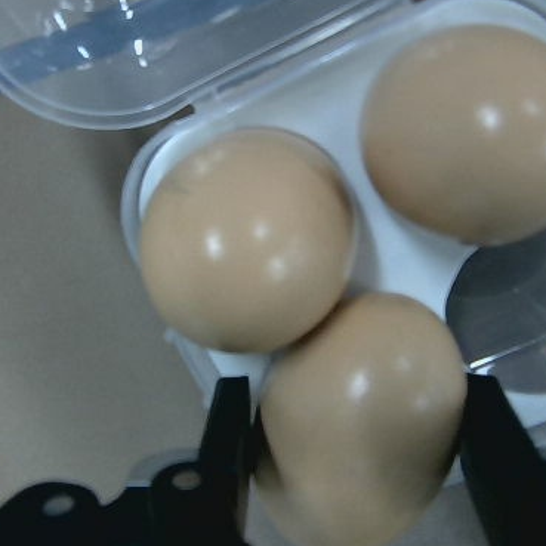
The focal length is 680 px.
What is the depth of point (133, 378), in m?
0.192
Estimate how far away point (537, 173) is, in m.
0.114
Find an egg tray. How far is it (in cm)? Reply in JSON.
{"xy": [311, 96], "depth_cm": 13.8}
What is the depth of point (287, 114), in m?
0.140
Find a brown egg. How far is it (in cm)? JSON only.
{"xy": [364, 397], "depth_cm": 12.7}
